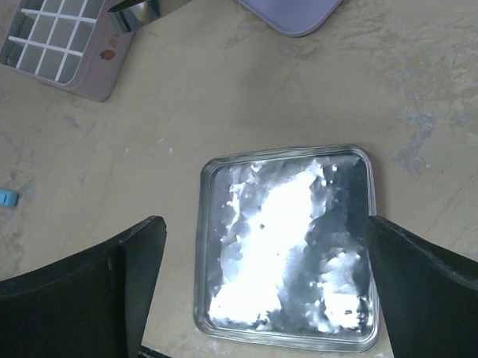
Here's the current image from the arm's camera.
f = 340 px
> Gripper pointing at the lilac tray at x=295, y=12 with under 1 inch of offset from its axis? Return JSON.
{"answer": false}
> How much approach distance remains between the fingertips and the lilac tray at x=295, y=12 (inches)? Round it. Return JSON.
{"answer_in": 12}
